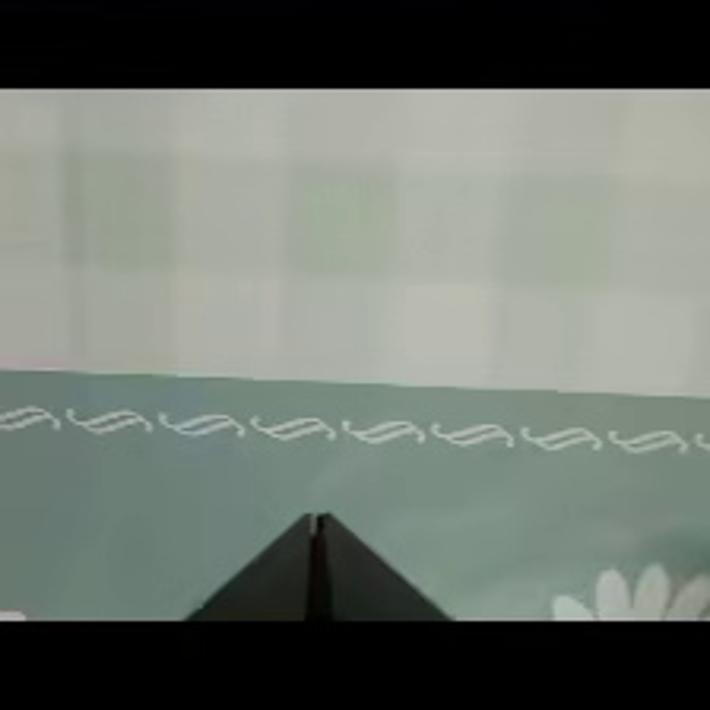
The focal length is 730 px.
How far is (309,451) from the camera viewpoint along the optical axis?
298 millimetres

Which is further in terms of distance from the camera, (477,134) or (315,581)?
(477,134)

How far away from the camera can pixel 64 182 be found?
0.867ft

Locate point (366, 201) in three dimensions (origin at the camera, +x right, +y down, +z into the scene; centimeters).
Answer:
(2.2, -7.2, 27.0)

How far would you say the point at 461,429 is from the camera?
0.976 ft

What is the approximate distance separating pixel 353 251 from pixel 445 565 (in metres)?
0.141

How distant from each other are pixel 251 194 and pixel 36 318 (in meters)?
0.095

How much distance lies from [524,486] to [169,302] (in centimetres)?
16.4

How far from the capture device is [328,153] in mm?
265

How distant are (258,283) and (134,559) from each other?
0.127 meters

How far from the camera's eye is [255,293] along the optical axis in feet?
0.914

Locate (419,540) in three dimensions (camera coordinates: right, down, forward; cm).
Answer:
(4.8, 6.3, 31.1)

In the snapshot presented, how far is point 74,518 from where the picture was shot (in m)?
0.300

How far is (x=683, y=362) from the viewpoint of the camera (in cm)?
29.3

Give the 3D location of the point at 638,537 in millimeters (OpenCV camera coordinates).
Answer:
(143, 62, 314)

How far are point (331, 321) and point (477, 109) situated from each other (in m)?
0.093

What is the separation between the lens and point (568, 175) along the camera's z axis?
0.886 ft

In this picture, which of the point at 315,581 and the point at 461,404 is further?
the point at 461,404

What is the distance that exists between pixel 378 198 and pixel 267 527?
0.141 m

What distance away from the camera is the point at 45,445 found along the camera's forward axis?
0.292 metres
